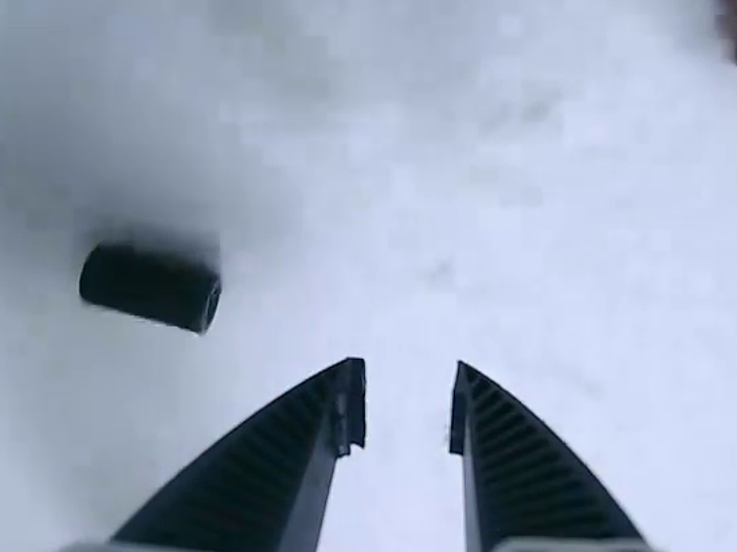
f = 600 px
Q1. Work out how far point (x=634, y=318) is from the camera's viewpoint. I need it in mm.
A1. 171 millimeters.

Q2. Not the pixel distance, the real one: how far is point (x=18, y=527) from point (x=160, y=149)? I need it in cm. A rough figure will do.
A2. It comes to 17 centimeters.

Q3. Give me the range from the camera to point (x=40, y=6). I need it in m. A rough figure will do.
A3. It's roughly 0.15 meters from the lens.

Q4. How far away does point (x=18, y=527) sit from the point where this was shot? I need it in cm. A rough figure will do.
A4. Maybe 24 centimeters.

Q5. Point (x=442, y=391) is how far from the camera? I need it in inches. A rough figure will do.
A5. The camera is 7 inches from point (x=442, y=391).

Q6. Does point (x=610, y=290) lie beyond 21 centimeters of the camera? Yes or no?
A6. No.

